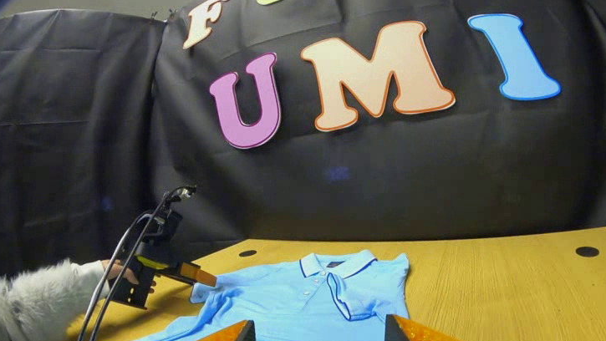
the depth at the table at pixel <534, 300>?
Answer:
Approximately 8.7 in
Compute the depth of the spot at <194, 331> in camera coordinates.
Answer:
Approximately 12.7 in
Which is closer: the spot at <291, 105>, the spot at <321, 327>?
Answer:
The spot at <321, 327>
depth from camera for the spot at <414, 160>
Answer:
Approximately 24.2 in
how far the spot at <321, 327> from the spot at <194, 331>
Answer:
Approximately 8.1 in
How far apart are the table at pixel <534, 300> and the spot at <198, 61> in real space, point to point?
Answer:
Approximately 48.3 in
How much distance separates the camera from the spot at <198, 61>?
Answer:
Approximately 36.1 in
